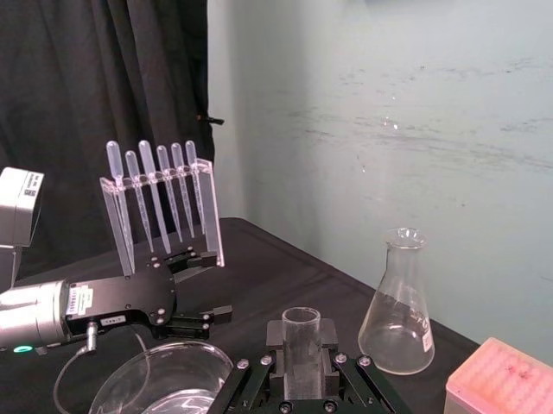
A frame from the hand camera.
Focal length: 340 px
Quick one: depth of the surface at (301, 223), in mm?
About 1111 mm
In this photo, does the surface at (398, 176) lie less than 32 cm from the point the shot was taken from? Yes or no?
No
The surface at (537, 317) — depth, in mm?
About 595 mm
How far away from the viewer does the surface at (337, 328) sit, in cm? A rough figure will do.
About 44 cm
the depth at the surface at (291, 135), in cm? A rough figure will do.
About 103 cm
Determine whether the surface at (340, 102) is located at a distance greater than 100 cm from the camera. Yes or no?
No
